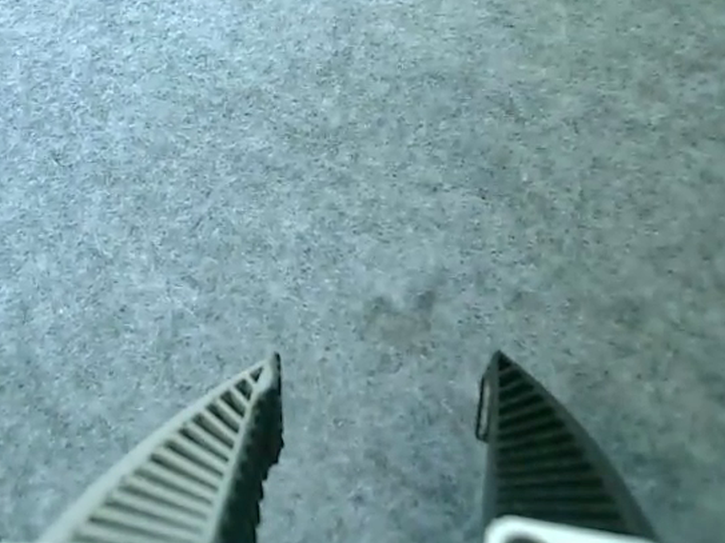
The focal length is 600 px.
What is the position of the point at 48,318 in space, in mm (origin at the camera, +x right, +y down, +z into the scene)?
(-109, 16, 206)

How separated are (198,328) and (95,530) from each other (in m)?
0.118

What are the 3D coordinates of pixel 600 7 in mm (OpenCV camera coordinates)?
(85, -94, 218)

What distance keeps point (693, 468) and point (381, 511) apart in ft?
0.262

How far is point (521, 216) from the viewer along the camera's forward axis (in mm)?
190

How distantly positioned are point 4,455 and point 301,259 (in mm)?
112

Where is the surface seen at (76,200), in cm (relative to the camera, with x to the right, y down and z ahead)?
(-10.8, -2.7, 22.5)

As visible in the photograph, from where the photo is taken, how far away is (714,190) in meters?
0.183

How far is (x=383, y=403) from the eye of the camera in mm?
175

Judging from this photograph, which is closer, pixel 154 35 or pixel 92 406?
pixel 92 406

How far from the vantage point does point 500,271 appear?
184 mm

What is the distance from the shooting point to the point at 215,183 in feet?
0.712

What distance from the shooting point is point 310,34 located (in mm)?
239

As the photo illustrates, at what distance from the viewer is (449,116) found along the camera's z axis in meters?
0.210

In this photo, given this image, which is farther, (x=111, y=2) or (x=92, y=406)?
(x=111, y=2)

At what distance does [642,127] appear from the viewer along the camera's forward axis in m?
0.196

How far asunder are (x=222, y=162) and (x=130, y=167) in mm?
37

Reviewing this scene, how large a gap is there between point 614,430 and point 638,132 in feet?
0.311

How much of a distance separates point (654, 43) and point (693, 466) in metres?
0.138

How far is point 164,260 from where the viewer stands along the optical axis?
0.681 feet
